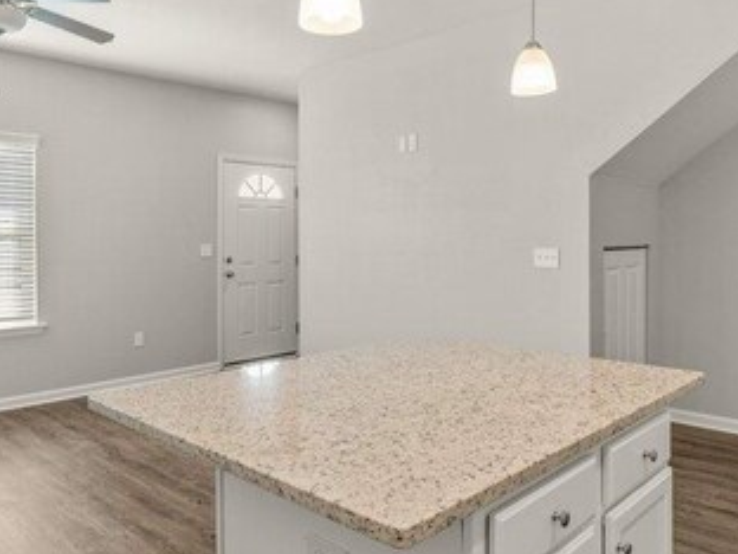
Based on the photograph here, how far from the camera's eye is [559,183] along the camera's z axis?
375cm

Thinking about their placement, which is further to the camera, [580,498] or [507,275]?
[507,275]

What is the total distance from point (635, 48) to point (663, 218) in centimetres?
148

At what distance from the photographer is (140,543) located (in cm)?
287

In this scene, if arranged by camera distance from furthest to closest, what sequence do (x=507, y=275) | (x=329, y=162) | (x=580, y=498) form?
(x=329, y=162) > (x=507, y=275) > (x=580, y=498)

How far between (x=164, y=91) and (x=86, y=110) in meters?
0.73

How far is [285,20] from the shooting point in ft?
13.5

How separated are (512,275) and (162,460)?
7.64 ft

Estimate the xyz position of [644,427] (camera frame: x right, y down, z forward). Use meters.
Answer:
(0.70, 0.38, 1.68)

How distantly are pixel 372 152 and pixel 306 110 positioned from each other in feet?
2.91

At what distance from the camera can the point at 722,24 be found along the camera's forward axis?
312 centimetres

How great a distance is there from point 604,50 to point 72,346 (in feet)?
14.6

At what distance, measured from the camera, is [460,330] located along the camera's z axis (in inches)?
168

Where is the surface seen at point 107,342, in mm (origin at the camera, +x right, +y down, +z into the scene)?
(-2177, 532, 5531)

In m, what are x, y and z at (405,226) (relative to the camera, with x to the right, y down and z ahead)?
(0.26, -0.36, 4.53)

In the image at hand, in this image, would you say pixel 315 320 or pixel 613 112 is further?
pixel 315 320

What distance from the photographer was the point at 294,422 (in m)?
1.50

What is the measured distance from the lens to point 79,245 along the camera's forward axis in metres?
5.31

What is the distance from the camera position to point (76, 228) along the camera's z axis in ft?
17.3

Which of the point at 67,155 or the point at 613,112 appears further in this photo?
the point at 67,155

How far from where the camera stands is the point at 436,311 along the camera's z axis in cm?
437

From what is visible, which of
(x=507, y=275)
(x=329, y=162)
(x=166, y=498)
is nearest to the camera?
(x=166, y=498)

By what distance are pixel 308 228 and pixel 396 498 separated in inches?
168
